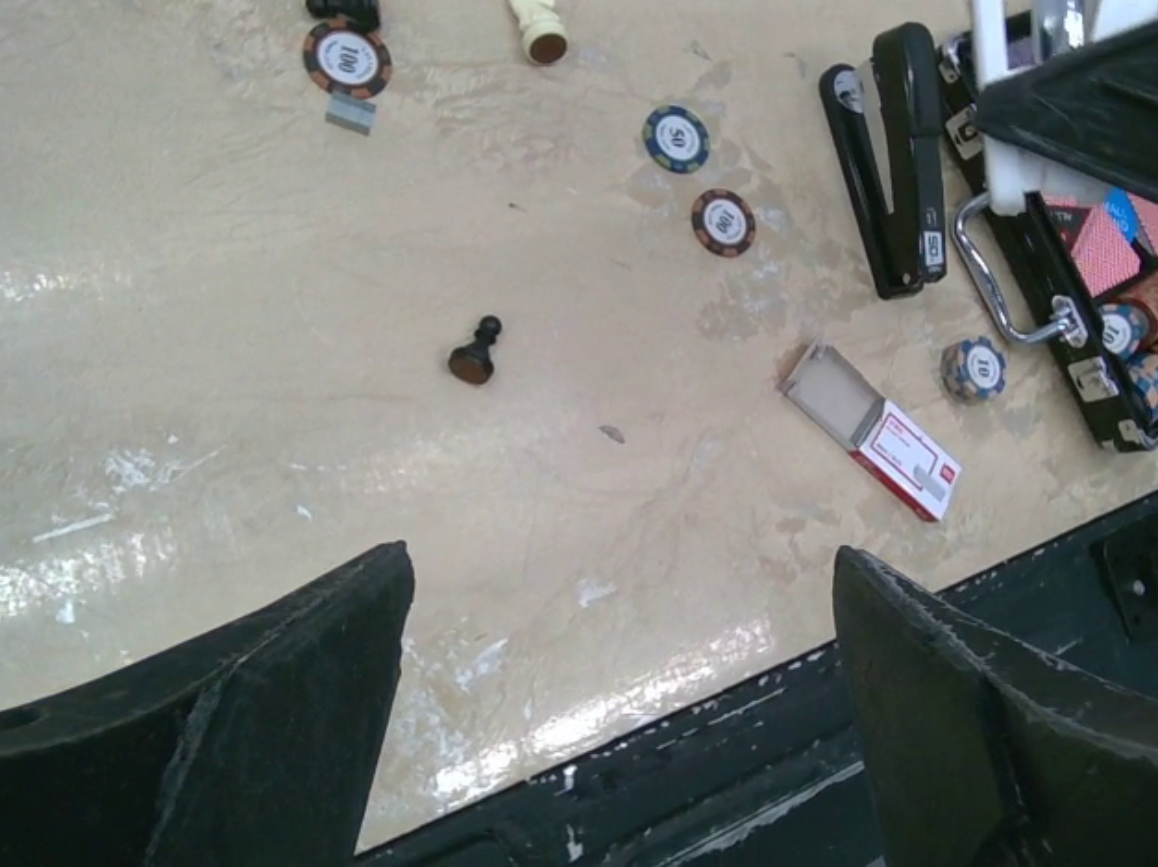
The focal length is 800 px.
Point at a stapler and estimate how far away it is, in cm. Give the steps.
Pixel: (890, 145)
Endpoints: (872, 51), (937, 280)
Size in the image = sqrt((937 - 872)**2 + (280 - 51)**2) = 238 px
Physical size ~ 13.9 cm
Distance = focal length * physical size / size in the image = 800 * 13.9 / 238 = 46.7 cm
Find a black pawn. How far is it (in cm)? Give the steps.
Pixel: (470, 363)
Endpoints: (458, 378), (500, 331)
Size in the image = sqrt((500 - 458)**2 + (378 - 331)**2) = 63 px
Physical size ~ 3.0 cm
Distance = focal length * physical size / size in the image = 800 * 3.0 / 63 = 38.1 cm
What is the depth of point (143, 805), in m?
0.070
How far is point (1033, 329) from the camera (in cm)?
53.7
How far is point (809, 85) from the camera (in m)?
0.495
